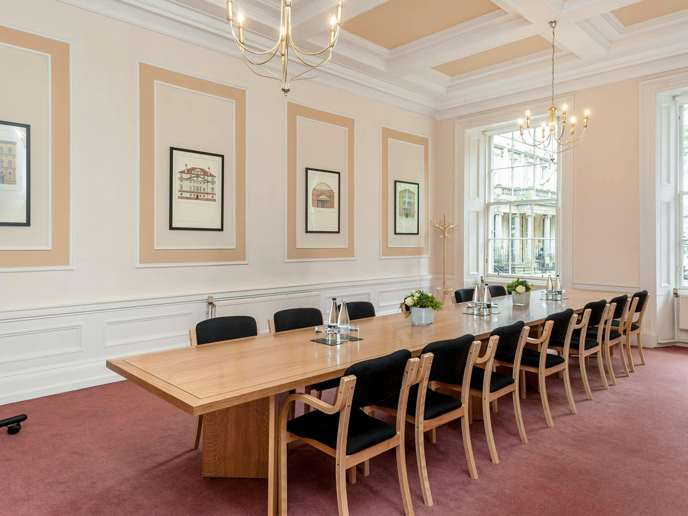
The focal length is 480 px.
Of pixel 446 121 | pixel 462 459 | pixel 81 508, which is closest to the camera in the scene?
pixel 81 508

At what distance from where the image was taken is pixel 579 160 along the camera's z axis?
20.9ft

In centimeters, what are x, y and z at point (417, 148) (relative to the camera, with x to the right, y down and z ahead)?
(114, -171, 752)

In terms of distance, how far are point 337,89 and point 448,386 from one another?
4451mm

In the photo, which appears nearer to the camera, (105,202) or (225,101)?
(105,202)

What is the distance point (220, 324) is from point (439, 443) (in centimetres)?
161

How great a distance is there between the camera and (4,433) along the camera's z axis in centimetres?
321

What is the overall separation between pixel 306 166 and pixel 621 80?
4060 mm

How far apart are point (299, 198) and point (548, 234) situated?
12.4 feet

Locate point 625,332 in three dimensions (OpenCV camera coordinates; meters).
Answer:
(2.81, 0.74, 4.85)

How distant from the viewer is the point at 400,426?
2332 millimetres

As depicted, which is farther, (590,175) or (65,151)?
(590,175)

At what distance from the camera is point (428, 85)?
7.06 metres

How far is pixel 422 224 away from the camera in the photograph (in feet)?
25.1

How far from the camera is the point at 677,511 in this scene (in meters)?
2.37

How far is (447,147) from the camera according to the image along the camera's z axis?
7724 mm

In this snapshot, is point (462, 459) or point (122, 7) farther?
point (122, 7)

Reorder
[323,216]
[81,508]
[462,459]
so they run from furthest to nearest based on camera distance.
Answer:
1. [323,216]
2. [462,459]
3. [81,508]

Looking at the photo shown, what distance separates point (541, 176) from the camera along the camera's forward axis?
7.24m

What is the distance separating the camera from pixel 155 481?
2.59 meters

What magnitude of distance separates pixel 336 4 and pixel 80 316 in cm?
374

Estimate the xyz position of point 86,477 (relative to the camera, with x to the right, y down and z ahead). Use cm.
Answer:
(-140, 119, 263)

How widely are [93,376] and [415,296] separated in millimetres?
2873
